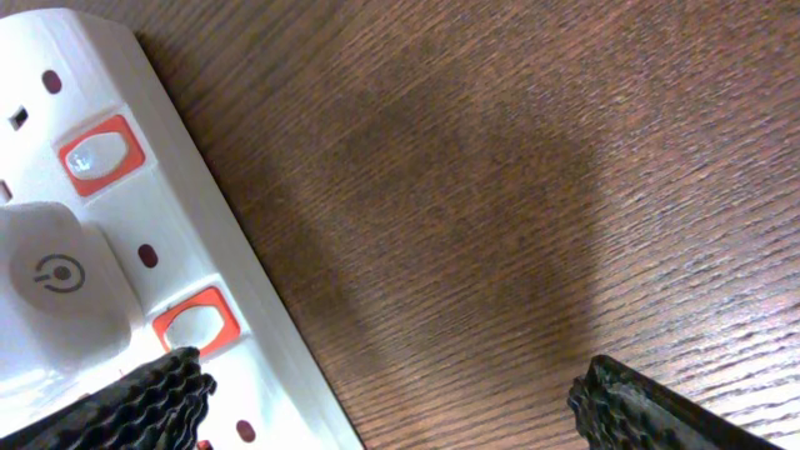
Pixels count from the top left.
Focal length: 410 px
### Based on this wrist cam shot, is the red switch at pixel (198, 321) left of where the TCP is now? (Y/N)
Y

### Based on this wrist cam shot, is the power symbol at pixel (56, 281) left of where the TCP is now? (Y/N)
Y

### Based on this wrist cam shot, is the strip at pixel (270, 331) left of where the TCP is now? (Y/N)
Y

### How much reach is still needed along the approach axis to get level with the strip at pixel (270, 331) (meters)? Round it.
0.02 m

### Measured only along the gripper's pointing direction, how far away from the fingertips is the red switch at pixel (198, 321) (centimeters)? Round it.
2 cm

